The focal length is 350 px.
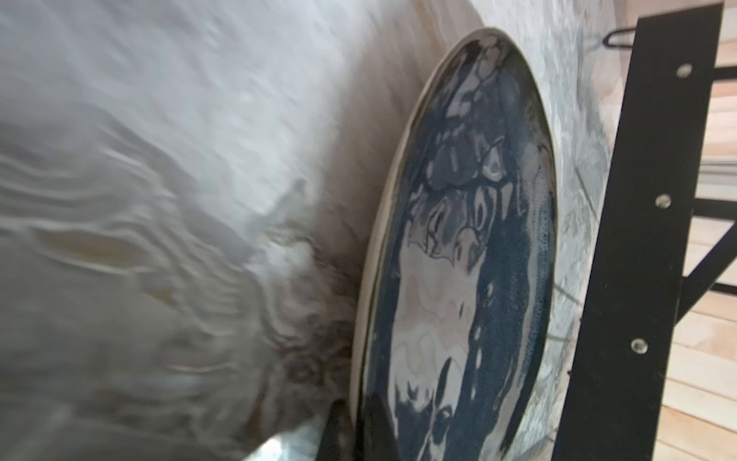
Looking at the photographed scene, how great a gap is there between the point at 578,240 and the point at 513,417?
8.75 inches

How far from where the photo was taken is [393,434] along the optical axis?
0.265 feet

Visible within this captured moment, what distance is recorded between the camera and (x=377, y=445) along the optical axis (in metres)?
0.077

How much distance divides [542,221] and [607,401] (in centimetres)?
15.5

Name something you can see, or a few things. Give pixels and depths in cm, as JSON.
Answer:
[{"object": "black plate", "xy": [456, 273], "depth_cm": 13.2}]

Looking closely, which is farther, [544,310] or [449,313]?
[544,310]

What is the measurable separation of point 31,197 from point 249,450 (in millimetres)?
69

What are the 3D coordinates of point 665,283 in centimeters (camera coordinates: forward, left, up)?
(24.3, -19.7, -3.3)

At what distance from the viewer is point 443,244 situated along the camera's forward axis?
0.123 m

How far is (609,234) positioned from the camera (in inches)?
10.59

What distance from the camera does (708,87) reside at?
25.4 centimetres

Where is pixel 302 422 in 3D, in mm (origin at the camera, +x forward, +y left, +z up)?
(99, 19, -50)

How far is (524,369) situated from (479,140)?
4.45 inches

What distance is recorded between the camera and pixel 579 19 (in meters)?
0.244

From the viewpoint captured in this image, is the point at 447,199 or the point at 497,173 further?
the point at 497,173

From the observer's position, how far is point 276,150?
79 mm

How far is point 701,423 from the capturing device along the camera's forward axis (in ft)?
2.344
